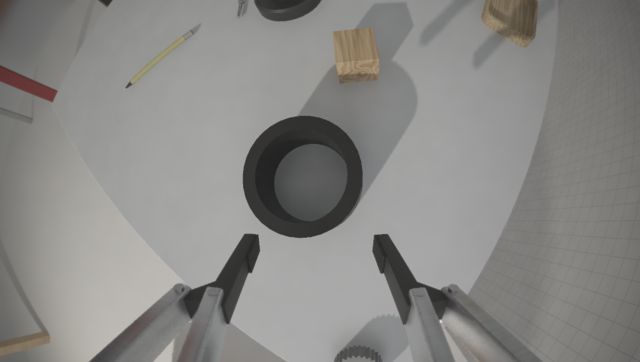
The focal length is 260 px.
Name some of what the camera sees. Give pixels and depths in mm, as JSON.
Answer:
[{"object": "bolt", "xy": [240, 6], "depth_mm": 292}, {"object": "block", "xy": [356, 55], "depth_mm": 218}, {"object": "tray", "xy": [513, 16], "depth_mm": 231}, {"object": "pen", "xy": [160, 57], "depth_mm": 307}]

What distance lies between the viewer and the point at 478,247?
0.711ft

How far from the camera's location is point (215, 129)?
0.913 feet

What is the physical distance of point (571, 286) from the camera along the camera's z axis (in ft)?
1.010

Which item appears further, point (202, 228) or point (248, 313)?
point (202, 228)

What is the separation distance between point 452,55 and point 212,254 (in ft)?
1.139

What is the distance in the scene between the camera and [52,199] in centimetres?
127.7

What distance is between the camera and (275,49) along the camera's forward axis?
27.9 centimetres

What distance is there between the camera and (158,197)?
0.282 m

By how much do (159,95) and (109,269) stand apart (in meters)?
1.386

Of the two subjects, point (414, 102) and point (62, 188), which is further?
point (62, 188)

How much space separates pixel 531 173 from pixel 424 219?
768mm

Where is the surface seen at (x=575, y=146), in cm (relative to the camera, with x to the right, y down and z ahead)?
(70.7, -9.4, 46.8)

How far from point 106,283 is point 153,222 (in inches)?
55.66

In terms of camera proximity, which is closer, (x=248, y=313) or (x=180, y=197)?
(x=248, y=313)

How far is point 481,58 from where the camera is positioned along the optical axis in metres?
0.237

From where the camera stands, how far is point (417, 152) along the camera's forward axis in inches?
9.38

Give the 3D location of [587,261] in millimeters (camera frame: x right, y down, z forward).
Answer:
(517, 155, 295)
